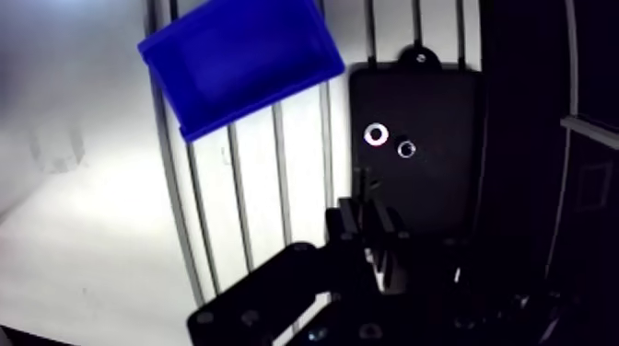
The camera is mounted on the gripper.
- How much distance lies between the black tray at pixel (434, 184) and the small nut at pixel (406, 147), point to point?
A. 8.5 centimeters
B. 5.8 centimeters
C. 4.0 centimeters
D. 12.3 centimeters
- B
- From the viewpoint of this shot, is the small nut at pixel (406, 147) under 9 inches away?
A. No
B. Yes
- A
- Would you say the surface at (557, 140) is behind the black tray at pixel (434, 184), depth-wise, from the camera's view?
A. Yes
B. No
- A
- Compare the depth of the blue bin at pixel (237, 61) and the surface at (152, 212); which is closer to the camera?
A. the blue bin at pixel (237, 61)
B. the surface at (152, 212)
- A
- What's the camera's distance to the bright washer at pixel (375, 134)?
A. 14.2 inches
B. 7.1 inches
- A
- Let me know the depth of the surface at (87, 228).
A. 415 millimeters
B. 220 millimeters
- A
